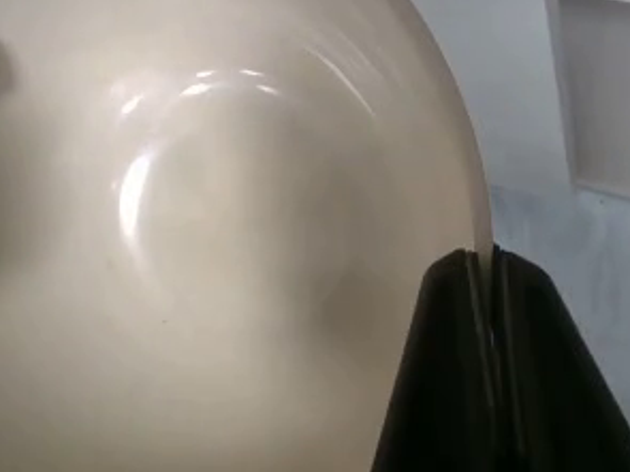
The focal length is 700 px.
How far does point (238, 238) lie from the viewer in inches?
8.12

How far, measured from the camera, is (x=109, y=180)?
21.3 centimetres

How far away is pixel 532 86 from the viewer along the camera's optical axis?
1.408 feet

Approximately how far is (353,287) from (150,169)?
0.068 metres

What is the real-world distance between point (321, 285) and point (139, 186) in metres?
0.060

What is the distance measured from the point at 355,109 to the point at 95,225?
8.4 centimetres

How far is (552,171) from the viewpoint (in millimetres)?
553

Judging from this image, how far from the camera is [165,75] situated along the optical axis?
20.3 cm

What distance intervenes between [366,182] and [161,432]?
3.46 inches

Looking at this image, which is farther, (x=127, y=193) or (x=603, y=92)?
(x=603, y=92)

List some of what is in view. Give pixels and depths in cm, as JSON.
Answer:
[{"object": "bowl", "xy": [159, 274], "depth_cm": 21.2}]

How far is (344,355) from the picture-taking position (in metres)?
0.191

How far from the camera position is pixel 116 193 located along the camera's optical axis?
214mm

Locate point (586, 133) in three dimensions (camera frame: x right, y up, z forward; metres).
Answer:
(0.231, 0.088, 0.575)

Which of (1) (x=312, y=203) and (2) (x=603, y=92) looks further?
(2) (x=603, y=92)

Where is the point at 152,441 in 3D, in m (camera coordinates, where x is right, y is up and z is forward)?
(-0.043, -0.056, 0.194)

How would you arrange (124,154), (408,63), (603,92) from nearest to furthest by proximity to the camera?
(408,63)
(124,154)
(603,92)

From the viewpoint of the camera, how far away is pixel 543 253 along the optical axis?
0.724 meters
